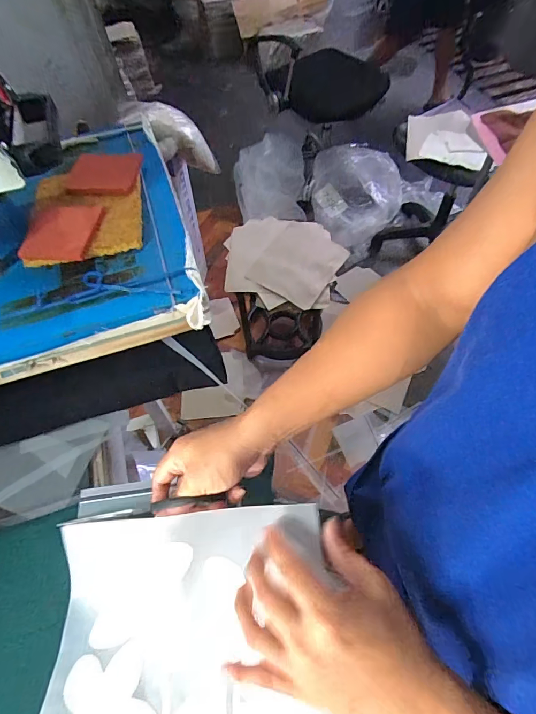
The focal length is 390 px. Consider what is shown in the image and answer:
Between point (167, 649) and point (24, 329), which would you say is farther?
point (24, 329)

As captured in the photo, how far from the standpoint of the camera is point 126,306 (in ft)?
1.417

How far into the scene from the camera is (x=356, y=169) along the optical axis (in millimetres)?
1996

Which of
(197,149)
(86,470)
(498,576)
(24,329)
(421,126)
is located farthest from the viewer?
(421,126)

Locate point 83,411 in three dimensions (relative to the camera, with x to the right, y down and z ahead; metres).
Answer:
(-0.262, 0.078, 0.553)

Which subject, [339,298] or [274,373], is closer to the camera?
[274,373]

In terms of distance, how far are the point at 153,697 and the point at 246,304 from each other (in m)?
1.574

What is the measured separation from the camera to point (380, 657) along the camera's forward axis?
9.60 inches

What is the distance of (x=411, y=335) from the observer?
1.167 ft

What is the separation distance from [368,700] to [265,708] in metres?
0.127

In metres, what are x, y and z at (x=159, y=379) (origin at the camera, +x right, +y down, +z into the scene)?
(-0.153, 0.032, 0.552)

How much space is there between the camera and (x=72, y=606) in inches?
14.81

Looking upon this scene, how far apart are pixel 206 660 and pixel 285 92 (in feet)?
7.507

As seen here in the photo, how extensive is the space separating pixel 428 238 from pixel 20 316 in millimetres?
1950

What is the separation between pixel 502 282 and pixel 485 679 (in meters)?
0.247

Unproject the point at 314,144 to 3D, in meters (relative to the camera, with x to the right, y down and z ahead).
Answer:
(0.310, -1.409, 2.591)

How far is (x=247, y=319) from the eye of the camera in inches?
67.64

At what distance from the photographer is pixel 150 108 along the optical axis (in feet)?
4.143

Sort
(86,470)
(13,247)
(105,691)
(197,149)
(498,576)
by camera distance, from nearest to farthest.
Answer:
(498,576)
(105,691)
(13,247)
(86,470)
(197,149)

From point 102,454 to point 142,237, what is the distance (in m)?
0.317

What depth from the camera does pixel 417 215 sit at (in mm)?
2068

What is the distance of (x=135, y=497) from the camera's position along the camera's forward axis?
1.425 ft

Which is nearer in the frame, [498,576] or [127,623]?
[498,576]
